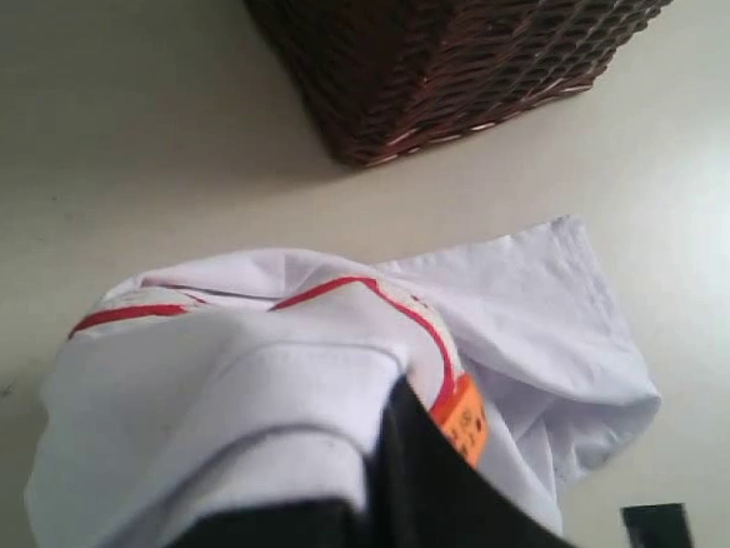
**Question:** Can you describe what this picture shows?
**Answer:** A crumpled white cloth with red trim lies on a pale surface near a dark brown woven basket, with a dark gripper and an orange piece partly in view at the bottom.

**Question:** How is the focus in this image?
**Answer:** Somewhat soft, with blur near the bottom

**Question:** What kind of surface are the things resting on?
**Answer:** A plain, pale, flat surface

**Question:** Need depth of the spot at <548, 323> from the camera. Give it in cm.
**Answer:** Approximately 47.1 cm.

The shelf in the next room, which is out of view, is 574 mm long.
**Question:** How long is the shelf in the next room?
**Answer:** 574 mm

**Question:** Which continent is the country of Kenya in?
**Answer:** Africa

**Question:** When you look at this picture and think about how far things are from the camera, which would you say is nearer, the point at <108, 162> or the spot at <564, 6>?
**Answer:** The nearer one is the spot at <564, 6>.

**Question:** Length of the straight line joining the point at <108, 162> and the spot at <564, 6>? Give it in cm.
**Answer:** My estimate is 32.2 cm.

